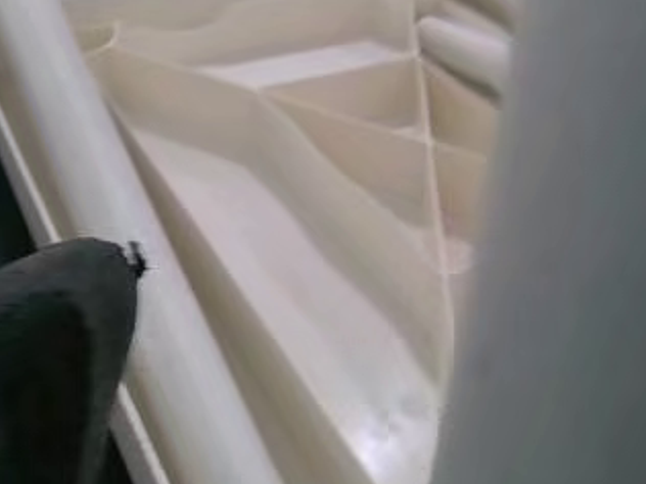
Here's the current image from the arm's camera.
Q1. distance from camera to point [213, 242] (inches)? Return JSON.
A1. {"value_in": 11.6}

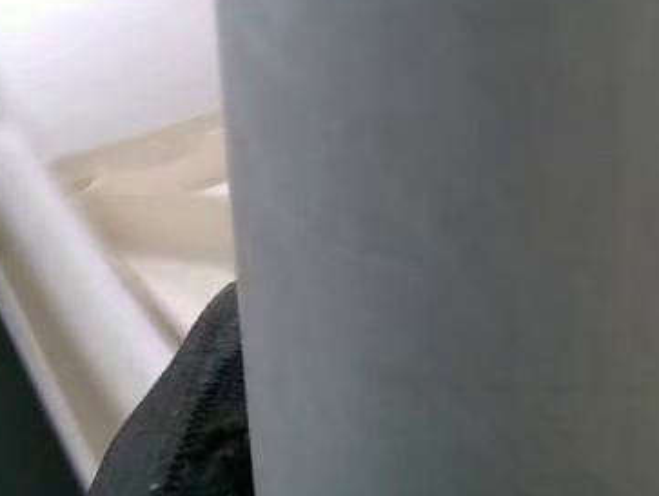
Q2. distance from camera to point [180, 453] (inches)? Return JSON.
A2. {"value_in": 2.5}

